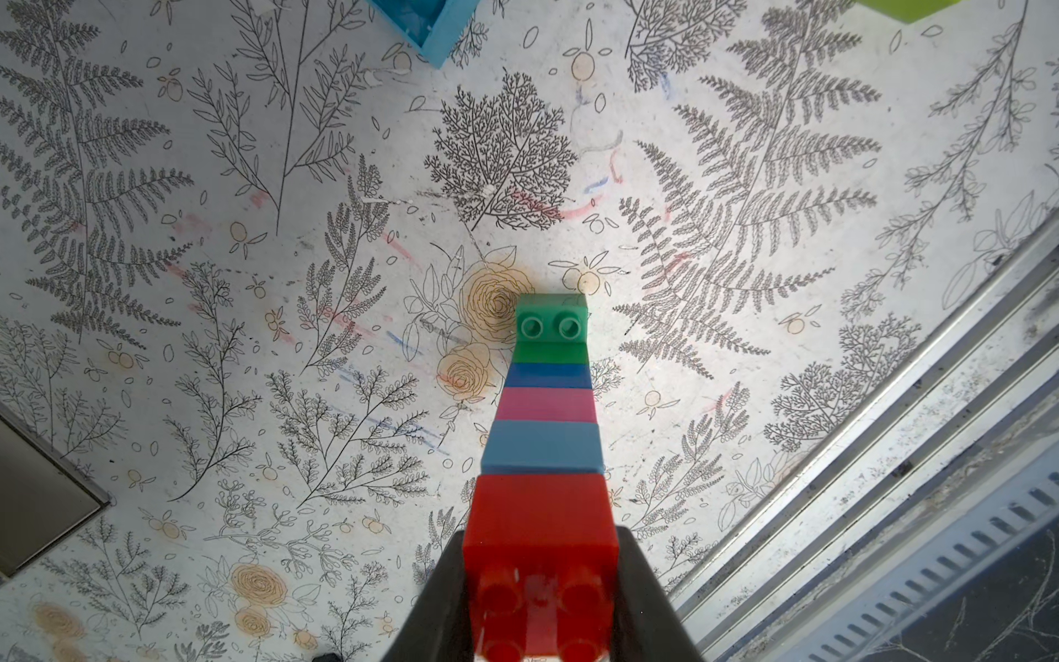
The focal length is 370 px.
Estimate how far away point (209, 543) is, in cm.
24.9
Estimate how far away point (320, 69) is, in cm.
15.2
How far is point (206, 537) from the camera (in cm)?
24.7
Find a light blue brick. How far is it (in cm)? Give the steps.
Location: (527, 447)
Edge pixels: (485, 447), (600, 447)
Span in pixels = 600 - 485 = 115 px
Actual span ≈ 3.0 cm
Depth = focal length × actual span / span in pixels = 370 × 3.0 / 115 = 9.7 cm
